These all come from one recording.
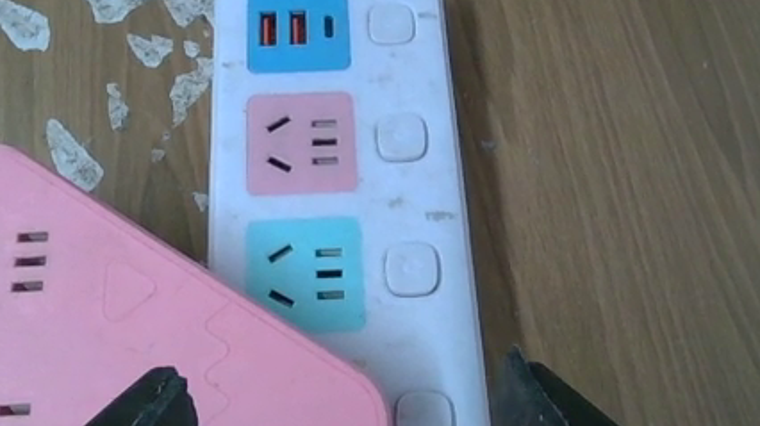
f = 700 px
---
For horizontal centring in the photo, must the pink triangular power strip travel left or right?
Right
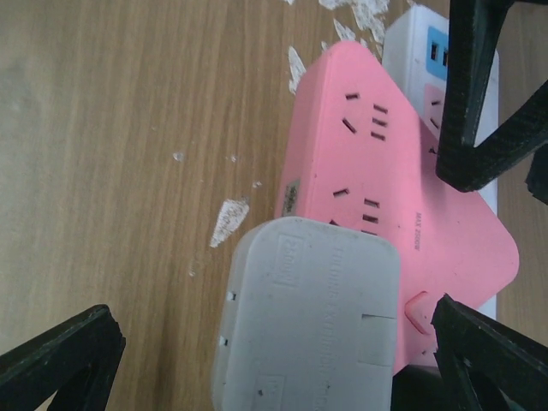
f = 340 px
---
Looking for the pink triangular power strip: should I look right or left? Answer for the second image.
Right
